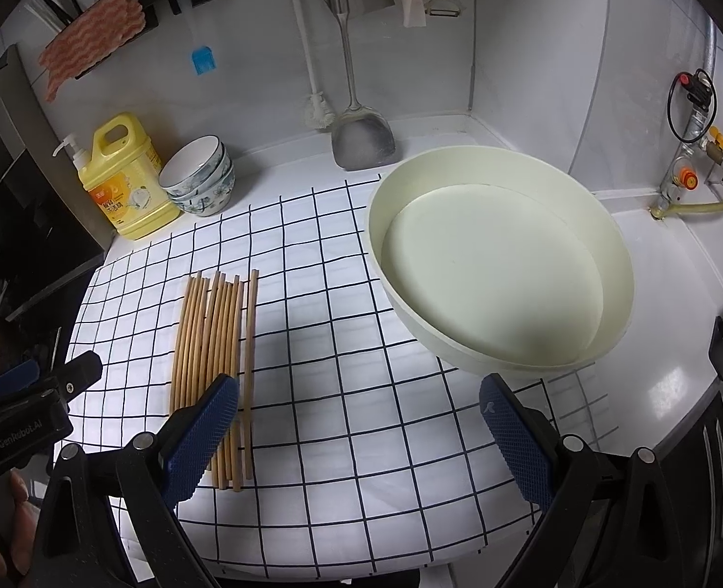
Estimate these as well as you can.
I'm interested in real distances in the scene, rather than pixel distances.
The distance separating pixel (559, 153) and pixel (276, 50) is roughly 16.5 inches.
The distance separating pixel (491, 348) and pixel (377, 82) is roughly 17.0 inches.
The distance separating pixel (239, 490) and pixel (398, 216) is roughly 13.2 inches.
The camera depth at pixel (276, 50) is 12.7 inches.
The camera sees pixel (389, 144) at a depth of 16.3 inches.
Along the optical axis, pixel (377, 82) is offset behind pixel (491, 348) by 6.2 inches.
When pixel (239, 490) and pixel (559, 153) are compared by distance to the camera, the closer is pixel (239, 490).
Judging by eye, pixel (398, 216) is 13.5 inches from the camera.
